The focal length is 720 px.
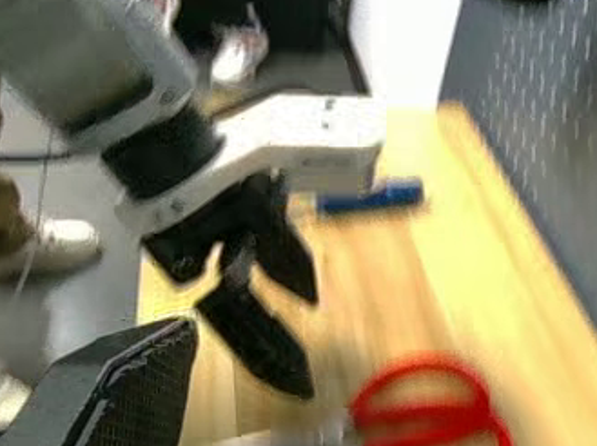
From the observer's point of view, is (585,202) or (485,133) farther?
(485,133)

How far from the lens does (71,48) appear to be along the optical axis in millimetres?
283

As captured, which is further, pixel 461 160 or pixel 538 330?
pixel 461 160

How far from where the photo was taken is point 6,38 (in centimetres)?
27.5

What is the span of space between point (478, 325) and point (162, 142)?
0.24 metres

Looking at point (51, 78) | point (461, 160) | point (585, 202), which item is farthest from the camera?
point (461, 160)

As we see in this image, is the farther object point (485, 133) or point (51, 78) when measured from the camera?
point (485, 133)

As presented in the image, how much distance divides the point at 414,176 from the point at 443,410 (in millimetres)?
255

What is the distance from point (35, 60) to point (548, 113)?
39.8cm

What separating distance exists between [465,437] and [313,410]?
84mm

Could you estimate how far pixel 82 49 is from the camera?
11.19 inches

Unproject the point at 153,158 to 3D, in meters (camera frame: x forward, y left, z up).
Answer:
(0.320, 0.061, 0.027)

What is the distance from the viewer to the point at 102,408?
2.83 inches

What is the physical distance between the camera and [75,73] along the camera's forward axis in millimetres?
290

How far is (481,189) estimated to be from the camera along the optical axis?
58.7 centimetres

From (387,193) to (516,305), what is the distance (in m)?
0.13

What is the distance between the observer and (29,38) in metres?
0.28

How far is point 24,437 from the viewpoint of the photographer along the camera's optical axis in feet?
0.22

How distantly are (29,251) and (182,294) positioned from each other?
3.133ft

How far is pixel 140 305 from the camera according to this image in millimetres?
438

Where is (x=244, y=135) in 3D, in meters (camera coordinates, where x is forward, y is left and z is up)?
(0.331, 0.023, 0.039)

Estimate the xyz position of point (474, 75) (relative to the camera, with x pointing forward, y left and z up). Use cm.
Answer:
(70.3, -17.4, 14.6)

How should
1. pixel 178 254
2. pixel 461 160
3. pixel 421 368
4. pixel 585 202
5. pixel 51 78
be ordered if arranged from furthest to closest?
1. pixel 461 160
2. pixel 585 202
3. pixel 421 368
4. pixel 178 254
5. pixel 51 78
